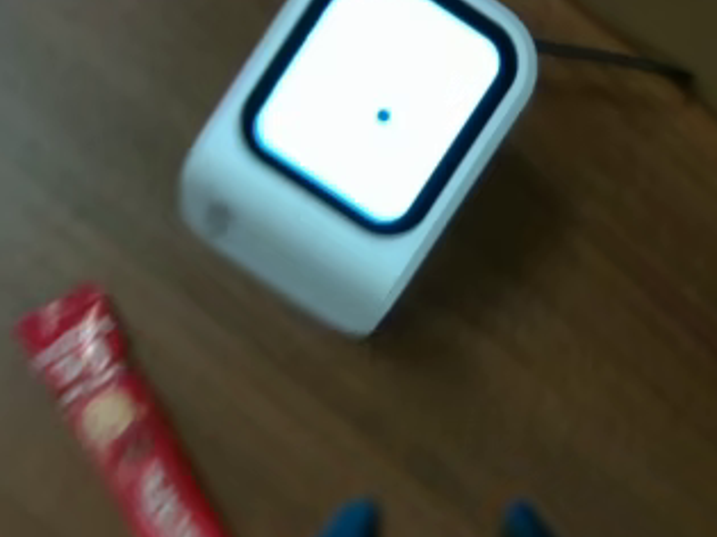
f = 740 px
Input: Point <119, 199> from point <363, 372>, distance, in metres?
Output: 0.120 metres
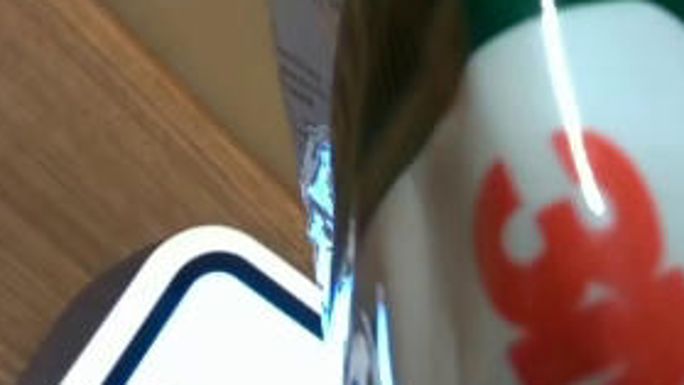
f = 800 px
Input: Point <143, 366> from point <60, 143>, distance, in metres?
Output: 0.125 metres
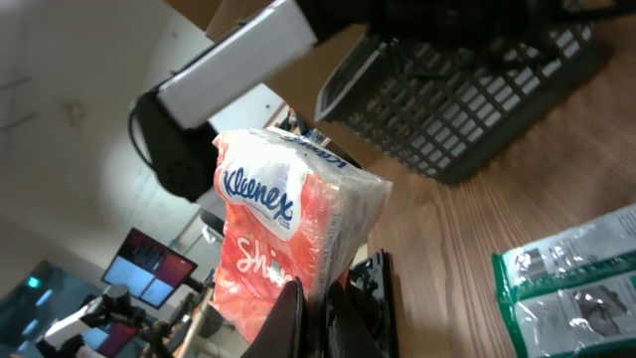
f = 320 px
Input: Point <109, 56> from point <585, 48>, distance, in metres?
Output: 4.121 metres
